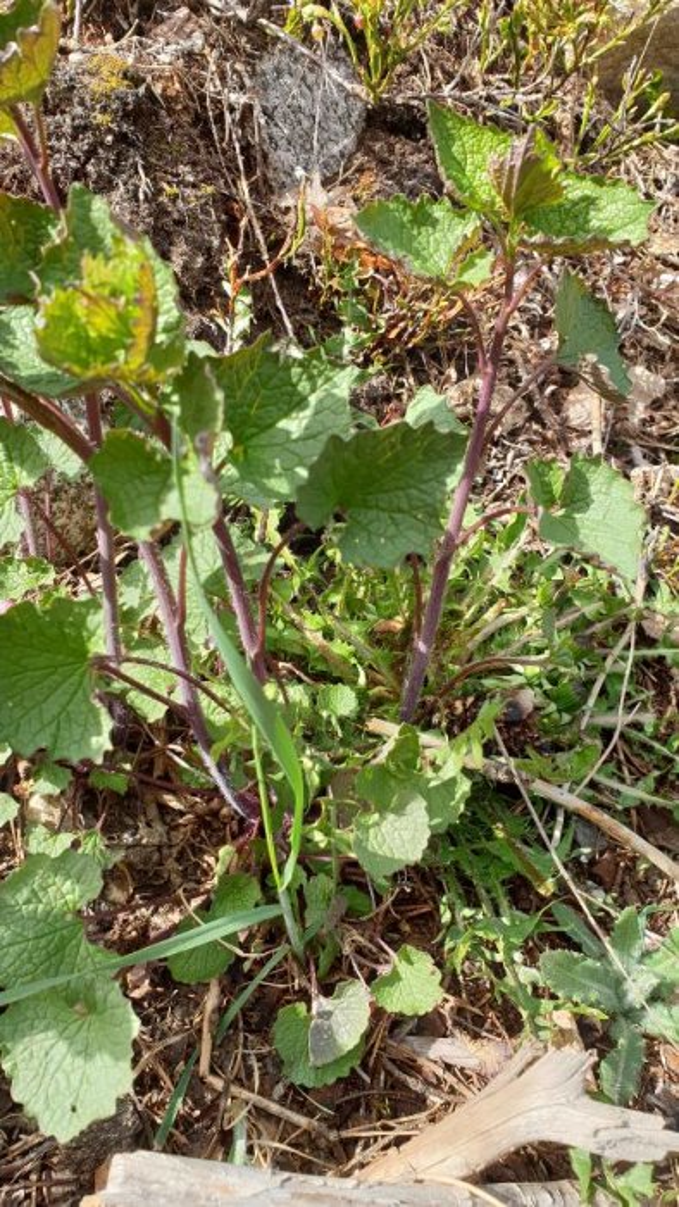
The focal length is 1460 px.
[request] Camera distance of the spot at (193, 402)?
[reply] 499 mm.
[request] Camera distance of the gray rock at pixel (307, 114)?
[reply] 871 mm.
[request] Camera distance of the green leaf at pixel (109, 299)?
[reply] 478 mm.
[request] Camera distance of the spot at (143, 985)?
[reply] 653 mm.
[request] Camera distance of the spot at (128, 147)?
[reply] 805 mm.
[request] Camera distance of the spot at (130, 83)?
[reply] 811 mm.
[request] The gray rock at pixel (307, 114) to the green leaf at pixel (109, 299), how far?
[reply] 441 mm.
